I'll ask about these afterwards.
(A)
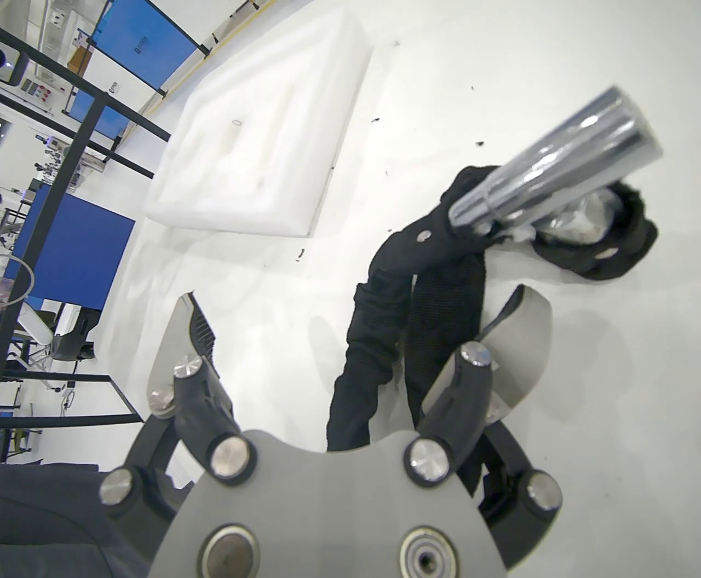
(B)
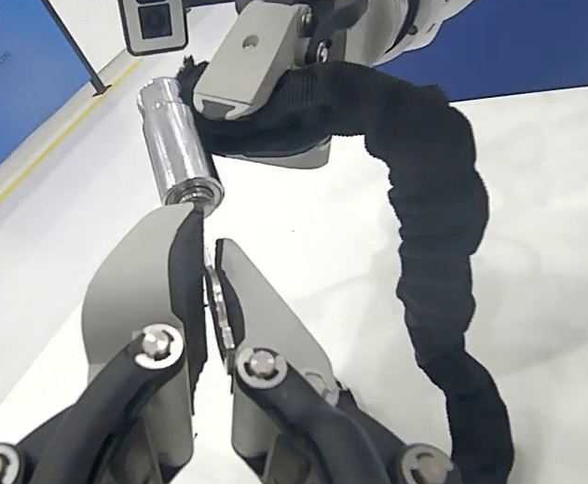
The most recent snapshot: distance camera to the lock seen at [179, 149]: 0.133 m
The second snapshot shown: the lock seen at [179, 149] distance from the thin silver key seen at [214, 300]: 0.049 m
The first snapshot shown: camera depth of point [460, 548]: 0.047 m
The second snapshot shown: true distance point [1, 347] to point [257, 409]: 1.873 m
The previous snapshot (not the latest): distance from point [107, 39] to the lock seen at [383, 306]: 5.420 m
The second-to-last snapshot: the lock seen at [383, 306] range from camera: 0.127 m
